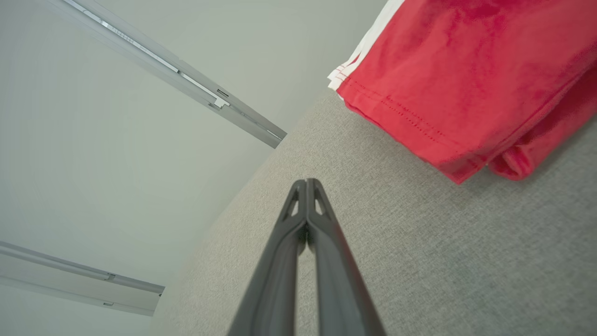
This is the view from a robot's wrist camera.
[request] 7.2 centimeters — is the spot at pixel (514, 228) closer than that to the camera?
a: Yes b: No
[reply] b: No
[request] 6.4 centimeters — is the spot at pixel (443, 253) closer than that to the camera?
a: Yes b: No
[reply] b: No
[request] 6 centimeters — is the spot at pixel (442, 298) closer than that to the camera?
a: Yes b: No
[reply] b: No
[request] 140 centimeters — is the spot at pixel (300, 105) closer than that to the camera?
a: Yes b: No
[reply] a: Yes
